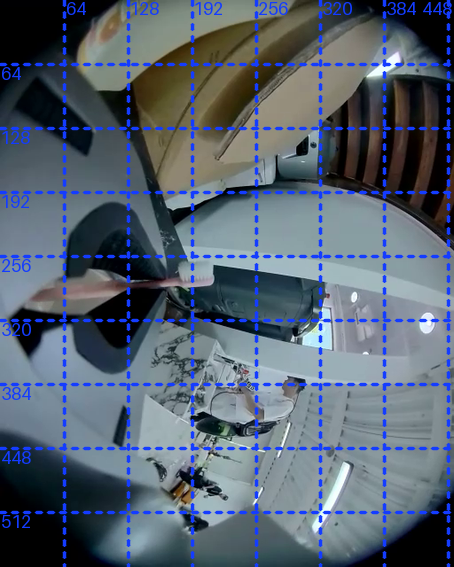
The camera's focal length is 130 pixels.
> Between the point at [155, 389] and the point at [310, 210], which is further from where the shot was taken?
The point at [310, 210] is more distant.
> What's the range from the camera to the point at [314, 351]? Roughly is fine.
The depth is 913 millimeters.
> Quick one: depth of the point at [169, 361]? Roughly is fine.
Close to 660 millimeters.
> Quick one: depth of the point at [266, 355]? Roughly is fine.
It's roughly 962 millimeters from the lens.
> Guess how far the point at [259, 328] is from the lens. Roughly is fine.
1264 millimeters.
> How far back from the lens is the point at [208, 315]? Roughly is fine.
That's 1393 millimeters.
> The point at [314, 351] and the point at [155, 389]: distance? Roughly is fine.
Around 1152 millimeters, point to point.
